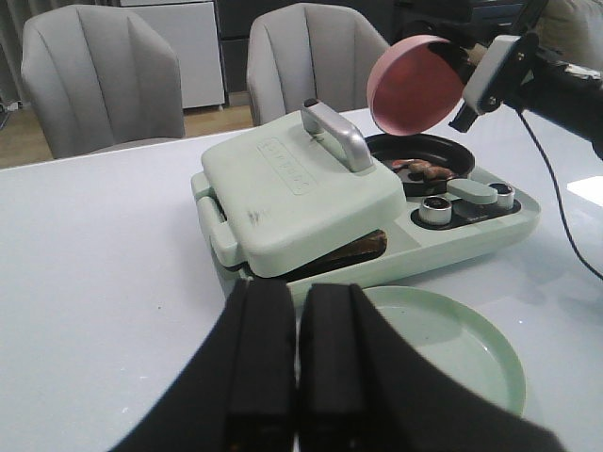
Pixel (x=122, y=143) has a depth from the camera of 1.69 m.
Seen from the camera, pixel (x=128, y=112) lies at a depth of 1.66 m.
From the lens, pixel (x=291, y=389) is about 0.08 m away.
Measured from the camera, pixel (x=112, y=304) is 0.49 m away.
